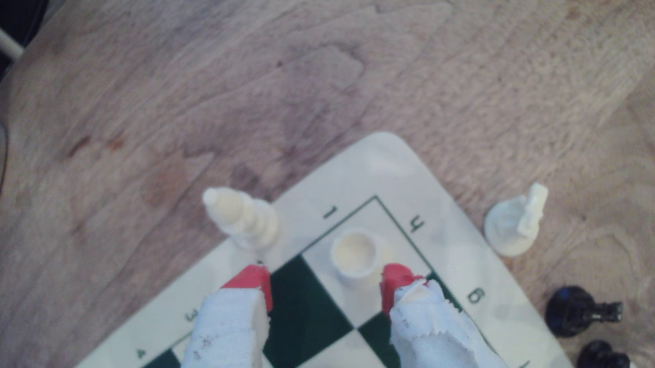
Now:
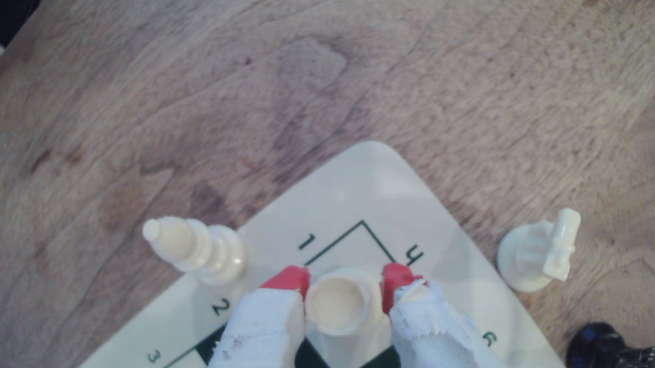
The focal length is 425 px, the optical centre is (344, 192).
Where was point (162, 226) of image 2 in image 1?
[219, 194]
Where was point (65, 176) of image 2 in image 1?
[106, 160]
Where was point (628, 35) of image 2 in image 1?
[606, 44]
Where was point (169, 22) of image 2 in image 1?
[205, 26]
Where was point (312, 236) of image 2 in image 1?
[334, 208]
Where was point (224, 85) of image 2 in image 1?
[258, 83]
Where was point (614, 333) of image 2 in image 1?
[585, 293]
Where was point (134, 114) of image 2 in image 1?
[176, 106]
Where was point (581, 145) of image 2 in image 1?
[557, 138]
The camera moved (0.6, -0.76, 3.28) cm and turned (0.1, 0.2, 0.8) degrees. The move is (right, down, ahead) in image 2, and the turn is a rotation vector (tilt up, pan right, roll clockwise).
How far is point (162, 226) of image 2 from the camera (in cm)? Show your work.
Same point in image 1: (219, 194)
Lens distortion: too large to triangulate
Depth by eye: about 10.0 cm
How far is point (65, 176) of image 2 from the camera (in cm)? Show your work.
Same point in image 1: (106, 160)
Lens distortion: too large to triangulate
Depth by eye: about 16.2 cm
